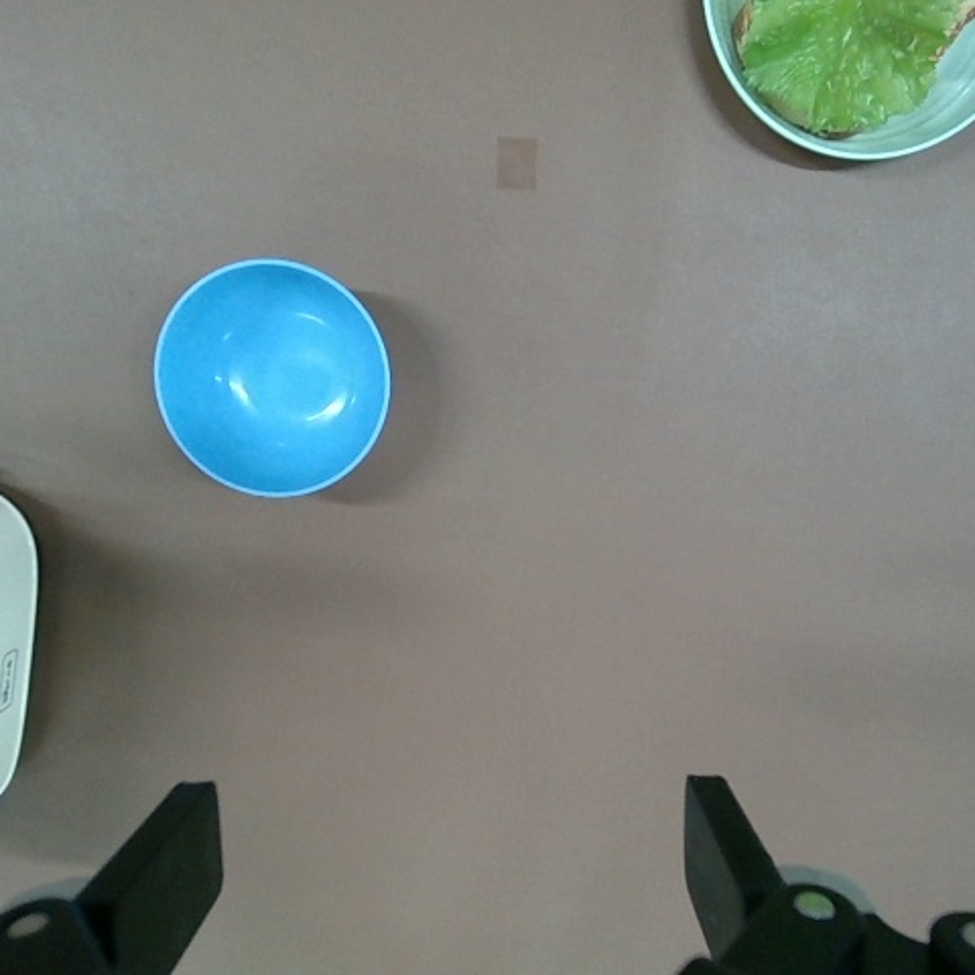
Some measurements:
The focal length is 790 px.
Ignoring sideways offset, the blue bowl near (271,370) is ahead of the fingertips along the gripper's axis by 0.335 m.
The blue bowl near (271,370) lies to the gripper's left.
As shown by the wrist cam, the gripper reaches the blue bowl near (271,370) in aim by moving up.
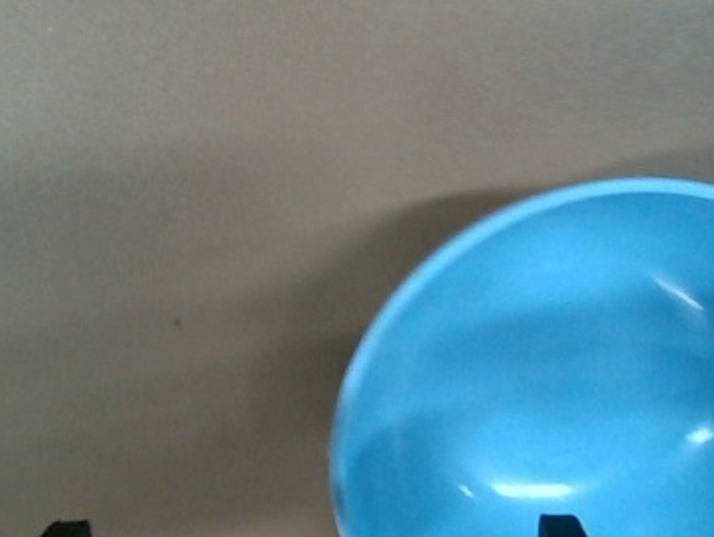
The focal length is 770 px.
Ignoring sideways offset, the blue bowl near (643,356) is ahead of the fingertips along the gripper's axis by 0.059 m.
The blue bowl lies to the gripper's right.
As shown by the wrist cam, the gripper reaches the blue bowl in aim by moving up.
